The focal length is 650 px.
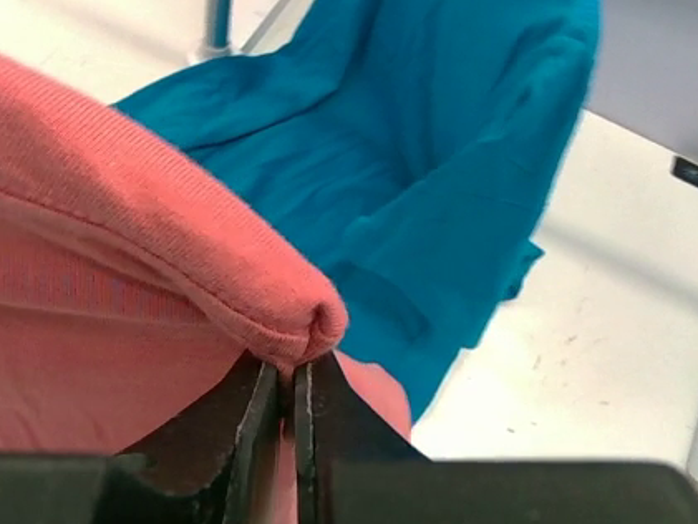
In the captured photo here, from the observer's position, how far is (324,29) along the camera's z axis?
65.2 centimetres

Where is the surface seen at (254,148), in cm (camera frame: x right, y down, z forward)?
(-8.9, -10.6, 60.9)

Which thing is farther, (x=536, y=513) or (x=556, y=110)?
(x=556, y=110)

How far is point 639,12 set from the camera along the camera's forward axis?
648 millimetres

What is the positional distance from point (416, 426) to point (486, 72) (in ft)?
0.895

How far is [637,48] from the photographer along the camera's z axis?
2.212 feet

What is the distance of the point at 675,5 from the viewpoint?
62.9 cm

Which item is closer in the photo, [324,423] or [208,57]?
[324,423]

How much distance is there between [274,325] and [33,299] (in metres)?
0.066

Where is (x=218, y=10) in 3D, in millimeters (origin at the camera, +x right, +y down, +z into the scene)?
(-119, -227, 583)

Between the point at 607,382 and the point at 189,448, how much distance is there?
54.8 centimetres

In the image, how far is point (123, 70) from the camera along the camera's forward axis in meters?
0.640

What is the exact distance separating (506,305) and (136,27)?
0.471 metres

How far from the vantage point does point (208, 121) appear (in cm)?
60.4

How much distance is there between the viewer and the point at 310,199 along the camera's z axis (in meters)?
0.593

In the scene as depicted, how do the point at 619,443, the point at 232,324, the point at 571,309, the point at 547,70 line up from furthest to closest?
the point at 571,309
the point at 619,443
the point at 547,70
the point at 232,324

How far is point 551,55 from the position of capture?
0.283 metres

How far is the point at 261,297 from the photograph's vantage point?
11.8 cm

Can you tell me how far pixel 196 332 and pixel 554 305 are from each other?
500 mm

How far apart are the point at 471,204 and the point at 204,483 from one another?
292mm

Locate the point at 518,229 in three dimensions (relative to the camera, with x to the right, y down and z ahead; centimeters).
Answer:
(8.9, -1.7, 35.0)

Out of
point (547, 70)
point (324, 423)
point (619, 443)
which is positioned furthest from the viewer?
point (619, 443)
